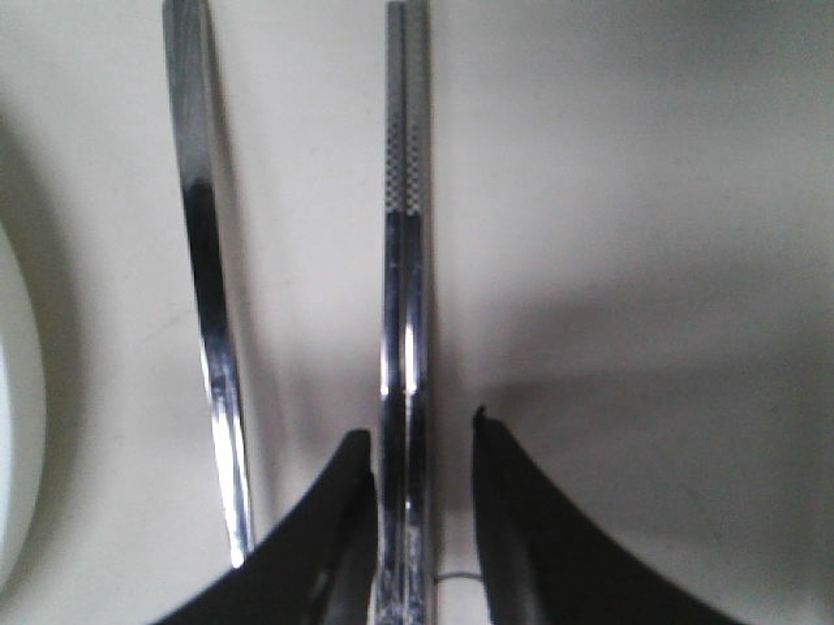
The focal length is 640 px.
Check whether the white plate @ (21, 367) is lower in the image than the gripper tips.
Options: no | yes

no

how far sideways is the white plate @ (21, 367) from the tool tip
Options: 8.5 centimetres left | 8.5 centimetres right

8.5 centimetres left

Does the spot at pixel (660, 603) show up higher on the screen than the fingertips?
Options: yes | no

no

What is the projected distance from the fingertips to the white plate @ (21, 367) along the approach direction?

2.4 centimetres

